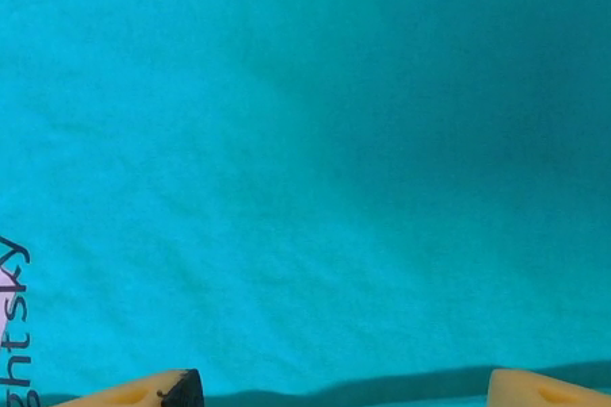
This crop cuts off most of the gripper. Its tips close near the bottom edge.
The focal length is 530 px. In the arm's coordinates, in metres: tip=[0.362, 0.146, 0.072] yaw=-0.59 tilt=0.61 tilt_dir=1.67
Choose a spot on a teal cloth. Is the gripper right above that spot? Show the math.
Teal cloth: pixel (345, 141)
Spot straight below the gripper: (431, 322)
Gap right in the image ≈ -0.025 m
Gap up in the image ≈ 0.052 m
Image right, in the arm's axes = (cos(yaw), sin(yaw)) = (cos(-0.59), sin(-0.59)) = (0.831, -0.556)
Image up, in the arm's axes = (-sin(yaw), cos(yaw)) = (0.556, 0.831)
Move = gap right × image right + gap up × image up = -0.025 × (0.831, -0.556) + 0.052 × (0.556, 0.831) = (0.008, 0.057) m
New position = tip + move = (0.362, 0.146) + (0.008, 0.057) = (0.370, 0.203) m
Length of the move = √(0.008² + 0.057²) = 0.058 m
Lined up (within 0.02 m)? 0.058 ≥ 0.02, so no
